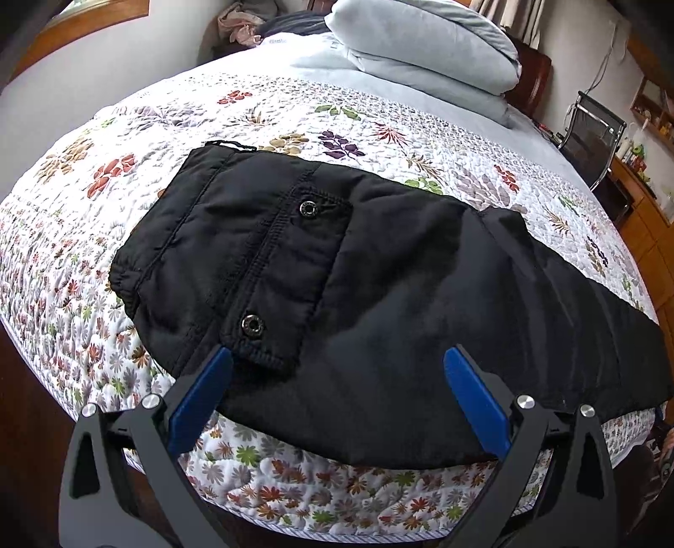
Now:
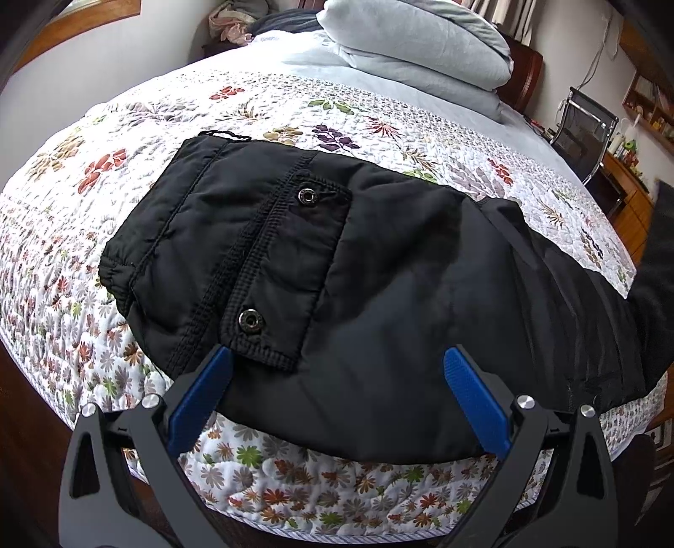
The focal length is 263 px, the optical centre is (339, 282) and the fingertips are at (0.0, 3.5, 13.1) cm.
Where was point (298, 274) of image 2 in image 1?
[297, 283]
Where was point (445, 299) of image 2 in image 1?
[439, 312]
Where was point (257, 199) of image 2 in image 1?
[260, 211]
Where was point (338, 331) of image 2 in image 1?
[333, 340]
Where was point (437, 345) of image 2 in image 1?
[427, 357]
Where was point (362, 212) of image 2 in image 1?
[361, 225]
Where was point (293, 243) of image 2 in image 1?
[293, 253]
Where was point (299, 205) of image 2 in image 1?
[300, 217]
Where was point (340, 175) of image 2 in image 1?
[341, 188]
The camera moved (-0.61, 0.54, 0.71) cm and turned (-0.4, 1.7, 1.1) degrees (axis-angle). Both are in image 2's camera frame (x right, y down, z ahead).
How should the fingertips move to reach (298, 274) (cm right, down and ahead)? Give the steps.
Same point in image 1: (297, 283)
Lens distortion: small
With the camera's turn undone = (297, 283) rotated by (0.4, -1.7, -1.1) degrees = (289, 282)
Disparity in x = 289 - 298 = -9 px, too small to triangulate
Depth ≈ 14.6 cm
Right of the camera = (x - centre x) * depth / focal length = (298 - 339) * 14.6 / 263 = -2.3 cm
Down from the camera = (y - centre y) * depth / focal length = (274 - 282) * 14.6 / 263 = -0.4 cm
Offset = (right, down, depth) - fingertips = (-2.3, -0.4, 14.6) - (0.0, 3.5, 13.1) = (-2.3, -3.9, 1.5) cm
Is that point where the fingertips would close? no
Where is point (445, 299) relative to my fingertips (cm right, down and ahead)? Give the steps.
Same point in image 1: (439, 312)
Lens distortion: small
With the camera's turn undone = (439, 312) rotated by (0.4, -1.7, -1.1) degrees = (431, 308)
Disparity in x = 431 - 445 = -14 px
Pixels from centre = 431 - 339 = 92 px
Depth = (focal length * move right - pixels from centre * move ahead) / disparity = (263 * (-0.61) - 92 * 0.71) / (-14) = (-160.43 - 65.32) / (-14) = -225.75 / (-14) = 16.1 cm
Right of the camera ≈ 7.0 cm
Down from the camera ≈ 1.1 cm
Offset = (right, down, depth) - fingertips = (7.0, 1.1, 16.1) - (0.0, 3.5, 13.1) = (7.0, -2.4, 3.0) cm
Is that point where the fingertips would close? no
